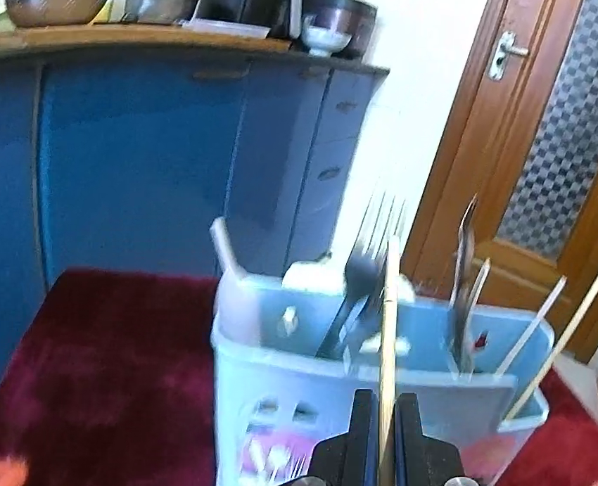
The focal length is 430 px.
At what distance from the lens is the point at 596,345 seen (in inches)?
53.65

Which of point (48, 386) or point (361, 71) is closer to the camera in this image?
point (48, 386)

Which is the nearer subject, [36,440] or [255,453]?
[255,453]

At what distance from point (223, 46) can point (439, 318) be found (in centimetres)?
66.3

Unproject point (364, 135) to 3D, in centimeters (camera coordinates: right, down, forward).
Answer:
(23.6, -41.0, 159.4)

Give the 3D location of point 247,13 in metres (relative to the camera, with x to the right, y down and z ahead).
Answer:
(-0.162, -0.601, 1.022)

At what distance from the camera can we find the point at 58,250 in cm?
58.7

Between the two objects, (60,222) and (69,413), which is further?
(60,222)

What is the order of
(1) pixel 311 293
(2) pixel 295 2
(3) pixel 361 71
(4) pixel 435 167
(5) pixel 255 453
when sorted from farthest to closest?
(4) pixel 435 167 → (3) pixel 361 71 → (2) pixel 295 2 → (1) pixel 311 293 → (5) pixel 255 453

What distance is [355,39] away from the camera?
1299 mm

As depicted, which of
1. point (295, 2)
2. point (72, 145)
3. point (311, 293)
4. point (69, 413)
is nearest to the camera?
point (311, 293)

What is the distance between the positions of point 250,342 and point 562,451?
32.3cm

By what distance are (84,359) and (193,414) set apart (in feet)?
0.376

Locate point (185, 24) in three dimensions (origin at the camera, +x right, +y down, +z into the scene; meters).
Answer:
(-0.272, -0.481, 0.854)

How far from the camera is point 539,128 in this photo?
1.281m

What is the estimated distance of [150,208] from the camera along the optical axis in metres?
0.758

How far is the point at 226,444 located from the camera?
0.209m

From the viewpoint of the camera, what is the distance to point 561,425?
13.36 inches

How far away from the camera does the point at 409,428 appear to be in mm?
94

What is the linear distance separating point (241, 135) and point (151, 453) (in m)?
0.756

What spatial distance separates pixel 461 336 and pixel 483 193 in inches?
53.64

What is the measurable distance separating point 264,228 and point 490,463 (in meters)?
1.030

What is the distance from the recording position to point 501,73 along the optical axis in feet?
4.202
